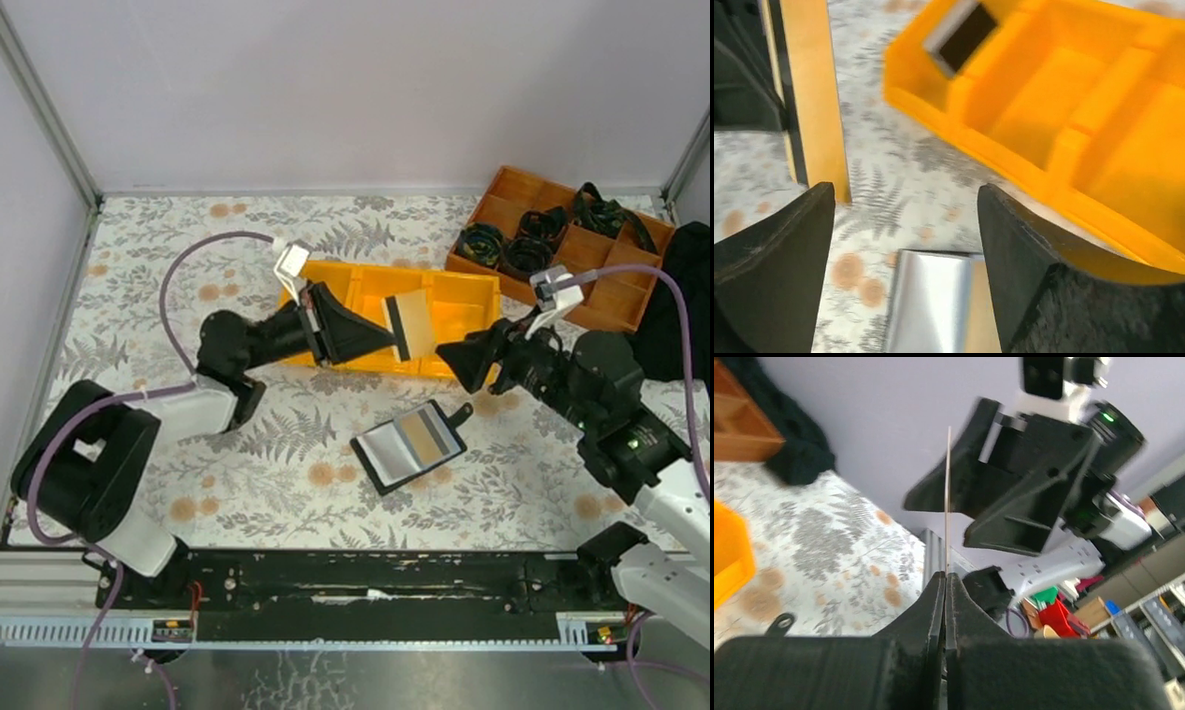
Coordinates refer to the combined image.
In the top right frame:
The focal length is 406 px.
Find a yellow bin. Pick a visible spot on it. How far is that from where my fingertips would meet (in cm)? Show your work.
Where the fingertips would meet: at (905, 192), depth ≈ 14.9 cm
Yellow bin: at (1106, 111), depth ≈ 31.5 cm
Ahead = object depth − fingertip depth = 31.5 − 14.9 = 16.6 cm
Right of the fingertips ≈ 15.6 cm
Down from the fingertips ≈ -4.3 cm
Distance = √(ahead² + right² + down²) = √(16.6² + 15.6² + (-4.3)²) = 23.2 cm
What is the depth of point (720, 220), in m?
0.576
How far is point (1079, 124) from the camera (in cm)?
32.0
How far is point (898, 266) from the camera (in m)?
0.409
